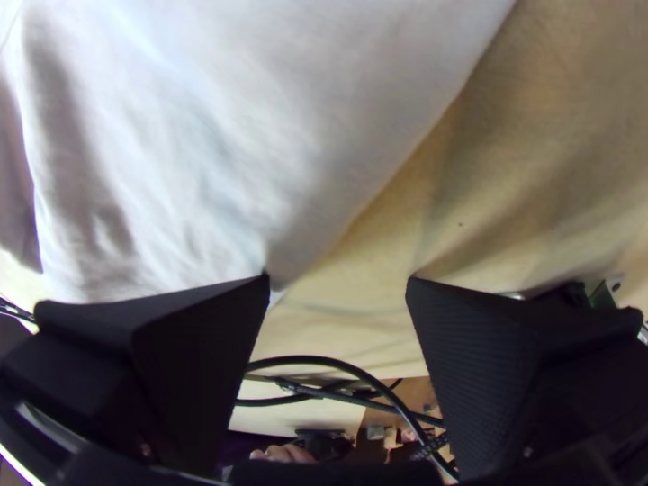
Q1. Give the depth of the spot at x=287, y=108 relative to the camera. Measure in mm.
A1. 67 mm

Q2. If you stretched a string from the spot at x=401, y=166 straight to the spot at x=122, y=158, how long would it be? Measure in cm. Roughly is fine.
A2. 8 cm

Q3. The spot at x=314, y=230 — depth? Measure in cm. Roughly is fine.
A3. 10 cm

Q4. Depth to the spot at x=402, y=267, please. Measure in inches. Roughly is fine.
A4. 4 in

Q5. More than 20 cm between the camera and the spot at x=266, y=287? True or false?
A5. false

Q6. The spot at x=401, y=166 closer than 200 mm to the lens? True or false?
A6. true

